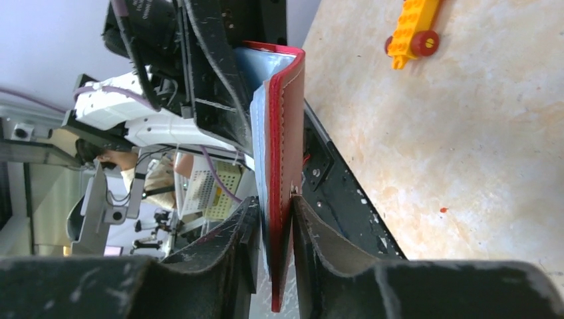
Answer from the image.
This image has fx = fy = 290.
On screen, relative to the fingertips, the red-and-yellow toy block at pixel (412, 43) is higher.
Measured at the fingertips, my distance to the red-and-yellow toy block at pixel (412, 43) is 267mm.
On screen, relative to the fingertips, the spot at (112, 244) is lower.
